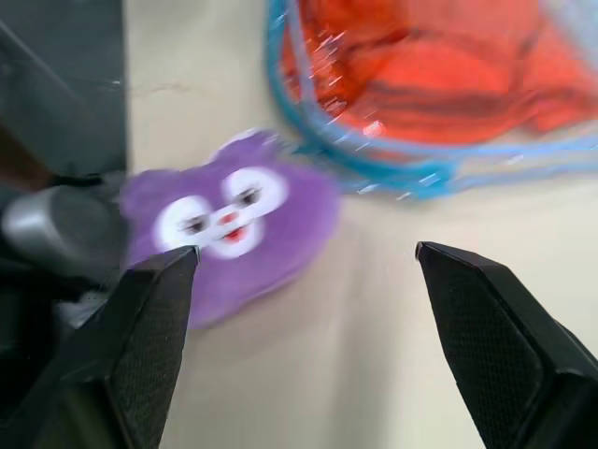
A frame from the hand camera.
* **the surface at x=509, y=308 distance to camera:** 6.4 cm.
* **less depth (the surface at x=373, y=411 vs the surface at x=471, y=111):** The surface at x=373, y=411.
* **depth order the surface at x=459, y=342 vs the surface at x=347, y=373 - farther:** The surface at x=347, y=373.
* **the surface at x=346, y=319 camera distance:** 15.5 cm.
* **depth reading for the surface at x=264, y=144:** 18.1 cm.
